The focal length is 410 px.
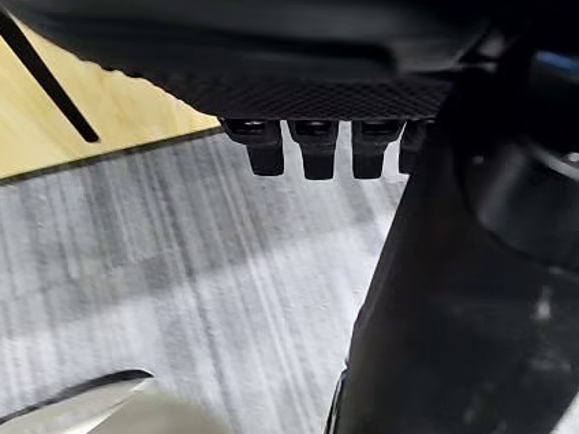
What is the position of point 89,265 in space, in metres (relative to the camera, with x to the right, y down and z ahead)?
(-0.273, 0.068, 0.626)

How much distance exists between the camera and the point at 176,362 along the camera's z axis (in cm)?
58.6

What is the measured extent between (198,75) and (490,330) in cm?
5.9

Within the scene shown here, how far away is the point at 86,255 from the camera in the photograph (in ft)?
2.07

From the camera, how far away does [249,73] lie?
6.5cm

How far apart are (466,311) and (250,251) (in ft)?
1.92

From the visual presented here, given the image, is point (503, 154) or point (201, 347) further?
point (201, 347)

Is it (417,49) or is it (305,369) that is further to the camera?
(305,369)

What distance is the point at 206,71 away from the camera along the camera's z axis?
66 mm

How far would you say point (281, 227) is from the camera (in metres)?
0.65

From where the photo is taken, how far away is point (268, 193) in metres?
0.67

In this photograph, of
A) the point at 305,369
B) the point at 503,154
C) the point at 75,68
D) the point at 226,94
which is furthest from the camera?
the point at 305,369

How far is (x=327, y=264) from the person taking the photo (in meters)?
0.63

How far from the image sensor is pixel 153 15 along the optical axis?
2.17 inches

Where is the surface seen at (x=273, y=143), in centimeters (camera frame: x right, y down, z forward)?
(-0.4, -2.3, 13.5)

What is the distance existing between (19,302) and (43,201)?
0.14 meters

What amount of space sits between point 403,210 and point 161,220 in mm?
617

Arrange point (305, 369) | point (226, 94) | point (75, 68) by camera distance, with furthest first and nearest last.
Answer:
point (305, 369), point (75, 68), point (226, 94)

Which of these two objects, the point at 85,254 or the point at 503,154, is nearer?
the point at 503,154

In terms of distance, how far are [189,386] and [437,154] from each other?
59.1 cm

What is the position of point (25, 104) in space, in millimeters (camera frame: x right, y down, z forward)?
(-269, -116, 478)

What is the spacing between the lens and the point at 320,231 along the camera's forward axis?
0.65 meters

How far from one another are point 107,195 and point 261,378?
348 mm
